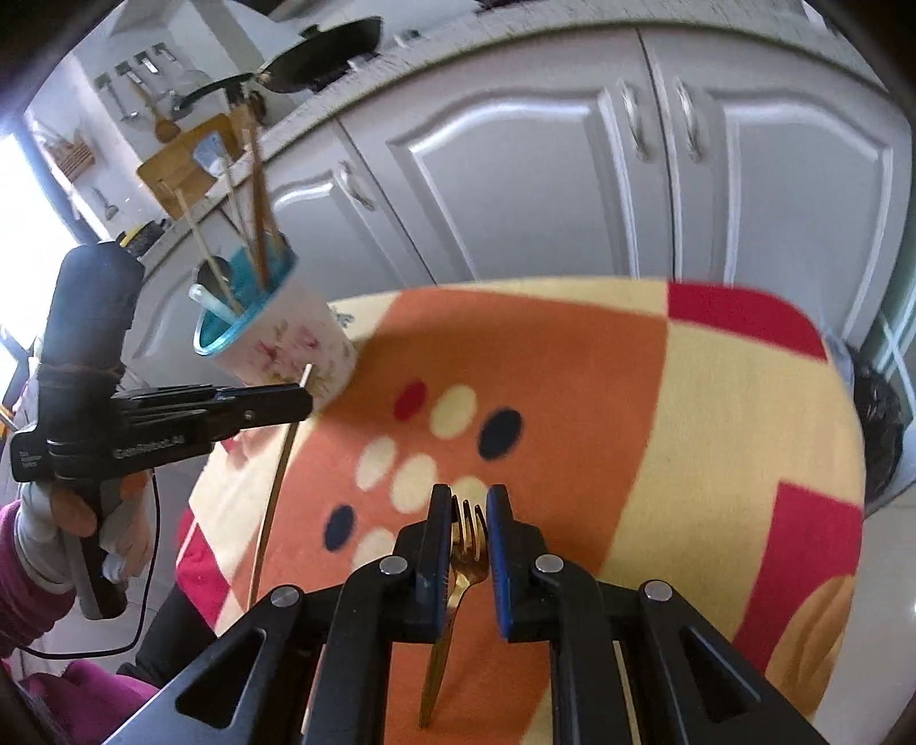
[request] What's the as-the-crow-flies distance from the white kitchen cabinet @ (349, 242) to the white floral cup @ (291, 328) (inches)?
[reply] 18.8
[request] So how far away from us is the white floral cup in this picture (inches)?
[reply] 9.4
